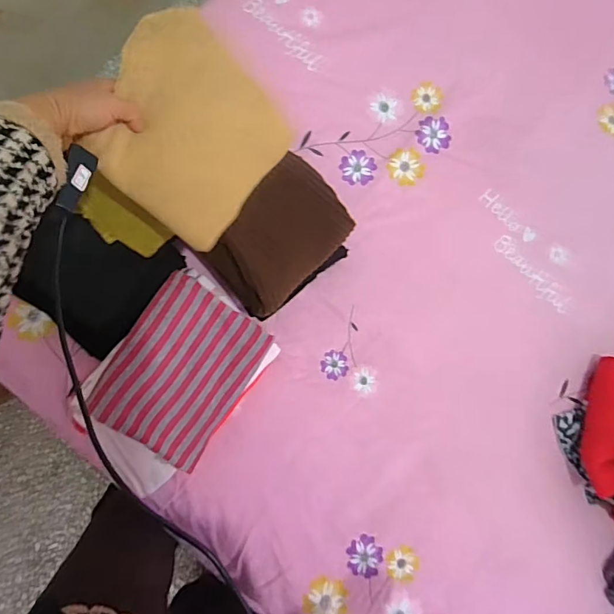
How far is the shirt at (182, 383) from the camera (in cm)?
61.4
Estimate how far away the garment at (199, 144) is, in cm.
51.6
